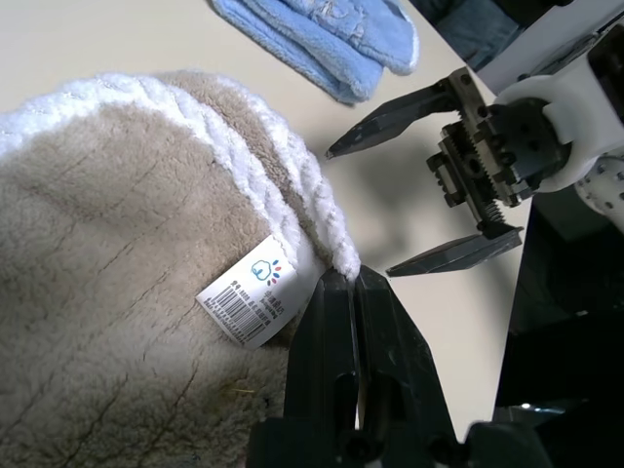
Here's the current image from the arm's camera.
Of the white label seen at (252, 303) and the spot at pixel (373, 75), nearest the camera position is the white label seen at (252, 303).
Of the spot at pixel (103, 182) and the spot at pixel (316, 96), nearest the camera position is the spot at pixel (103, 182).
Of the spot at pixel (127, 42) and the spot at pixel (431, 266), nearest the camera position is the spot at pixel (431, 266).
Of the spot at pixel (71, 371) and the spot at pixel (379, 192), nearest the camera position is the spot at pixel (71, 371).
